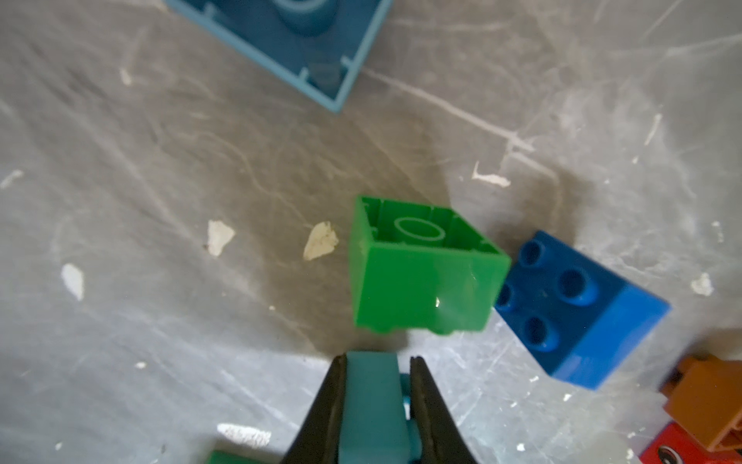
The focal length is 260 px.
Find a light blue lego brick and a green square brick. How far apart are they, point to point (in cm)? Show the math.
Light blue lego brick: at (581, 316), depth ≈ 7.0 cm
Green square brick: at (429, 271), depth ≈ 5.4 cm
Difference in the image plane ≈ 4.6 cm
Depth difference = 7.0 − 5.4 = 1.6 cm
Distance = √(difference in the image plane² + depth difference²) = √(4.6² + 1.6²) = 4.9 cm
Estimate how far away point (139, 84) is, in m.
0.061
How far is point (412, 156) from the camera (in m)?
0.076
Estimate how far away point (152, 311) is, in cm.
8.2
